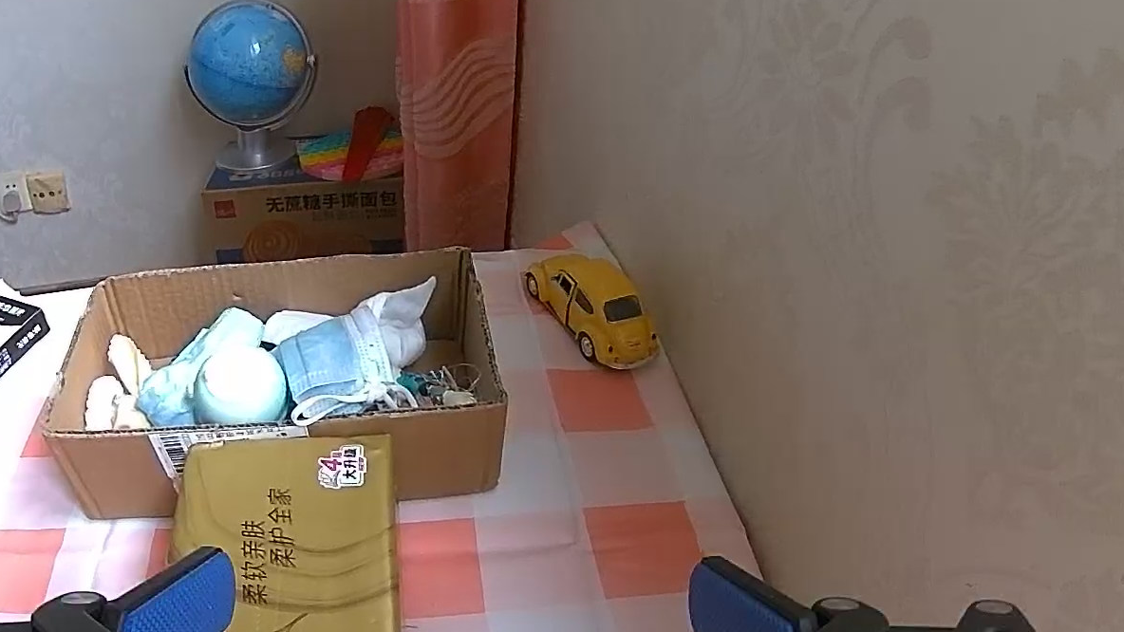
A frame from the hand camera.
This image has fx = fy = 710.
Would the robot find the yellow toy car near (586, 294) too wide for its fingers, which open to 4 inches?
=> No.
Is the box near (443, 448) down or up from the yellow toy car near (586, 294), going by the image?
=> down
